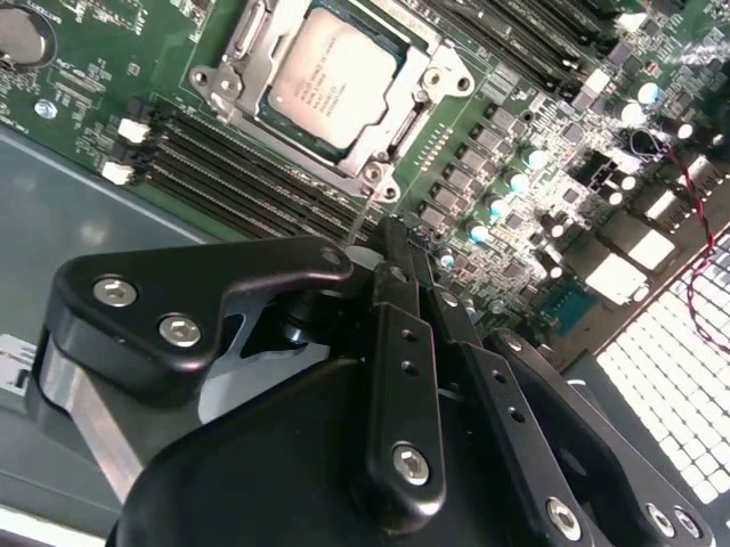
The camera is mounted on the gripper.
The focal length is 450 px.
Please tell me the depth of the cpu cover at [429, 84] as seen from the camera.
(A) 0.182 meters
(B) 0.270 meters
(A) 0.182 meters
depth of the locking levers at [134, 130]
(A) 0.430 meters
(B) 0.180 meters
(C) 0.278 meters
(D) 0.666 meters
(B) 0.180 meters
i need the depth for the surface at [454, 398]
(A) 0.091 meters
(B) 0.164 meters
(C) 0.535 meters
(D) 0.297 meters
(A) 0.091 meters
The surface at [524, 179] is how far from the camera?
(A) 0.380 meters
(B) 0.722 meters
(C) 0.105 meters
(D) 0.200 meters
(D) 0.200 meters
